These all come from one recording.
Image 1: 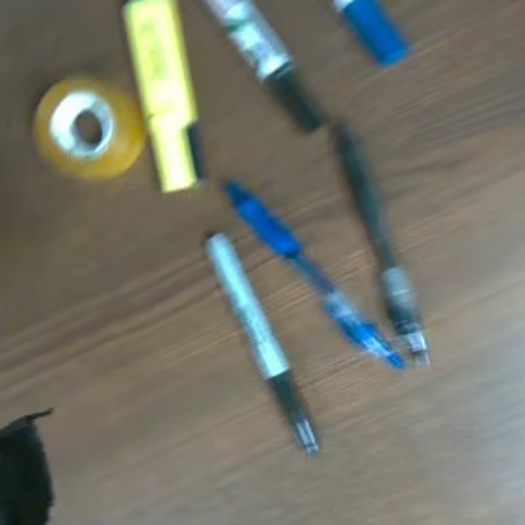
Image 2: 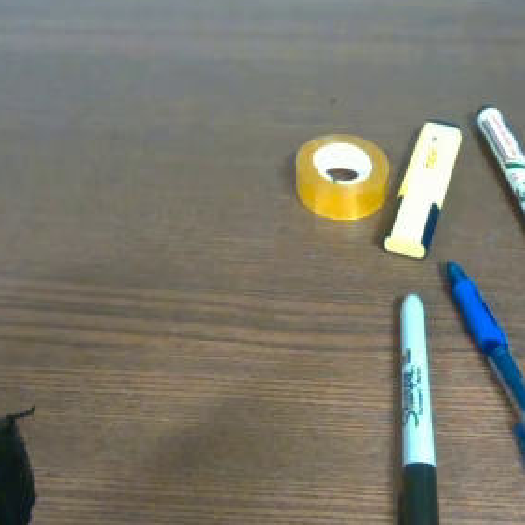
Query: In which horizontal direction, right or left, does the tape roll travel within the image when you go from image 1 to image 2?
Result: right
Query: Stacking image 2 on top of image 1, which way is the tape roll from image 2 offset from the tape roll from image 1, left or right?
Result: right
